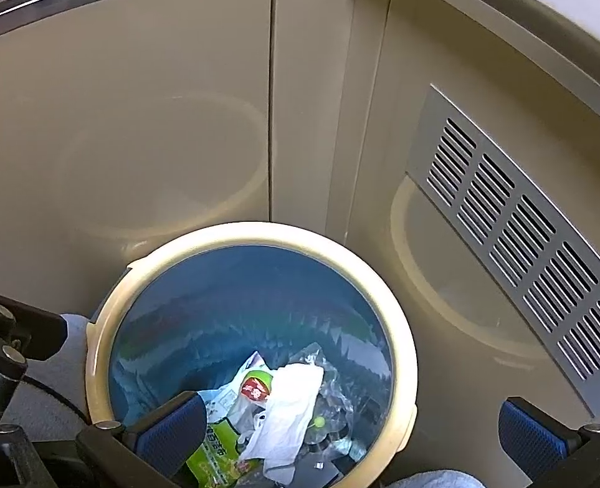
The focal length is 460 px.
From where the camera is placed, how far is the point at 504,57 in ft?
0.727

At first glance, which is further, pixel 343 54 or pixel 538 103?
pixel 343 54

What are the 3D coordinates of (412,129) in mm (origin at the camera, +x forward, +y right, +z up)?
(329, 81, 85)

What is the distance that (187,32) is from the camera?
12.00 inches

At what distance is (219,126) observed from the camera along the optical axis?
0.384m

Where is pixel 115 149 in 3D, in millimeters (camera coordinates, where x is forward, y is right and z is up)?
(350, -149, 77)

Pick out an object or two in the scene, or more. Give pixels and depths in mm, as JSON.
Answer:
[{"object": "tissue", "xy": [290, 409], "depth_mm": 499}, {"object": "metal vent grille", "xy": [533, 259], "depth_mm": 252}]

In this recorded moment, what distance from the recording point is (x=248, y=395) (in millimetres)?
549

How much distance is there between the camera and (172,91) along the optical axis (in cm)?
33.7

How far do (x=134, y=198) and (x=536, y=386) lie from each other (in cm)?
35.7

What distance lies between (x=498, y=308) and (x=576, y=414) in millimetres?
93

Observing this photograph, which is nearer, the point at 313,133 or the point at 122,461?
the point at 122,461

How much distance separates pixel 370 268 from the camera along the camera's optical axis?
472 millimetres

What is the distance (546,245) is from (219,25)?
26.6 cm

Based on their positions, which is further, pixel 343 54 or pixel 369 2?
pixel 343 54

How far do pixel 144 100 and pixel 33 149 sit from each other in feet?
0.308

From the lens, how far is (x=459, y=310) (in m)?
0.349

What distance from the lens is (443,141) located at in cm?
30.0
